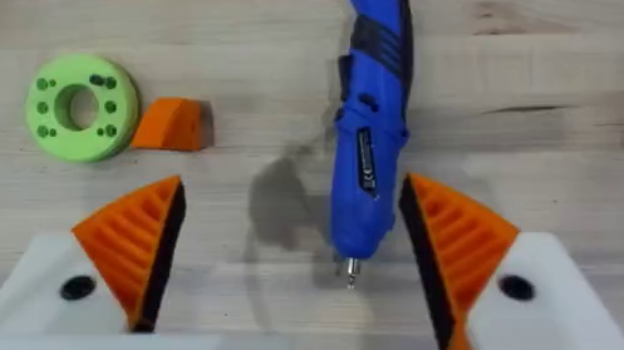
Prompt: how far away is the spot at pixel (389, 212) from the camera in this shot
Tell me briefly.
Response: Estimated at 33.6 cm.

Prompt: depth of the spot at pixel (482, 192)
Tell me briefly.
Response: Estimated at 37.0 cm.

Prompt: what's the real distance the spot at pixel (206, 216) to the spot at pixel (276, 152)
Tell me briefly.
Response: approx 7.9 cm

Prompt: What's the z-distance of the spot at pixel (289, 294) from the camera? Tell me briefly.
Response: Roughly 37.7 cm.

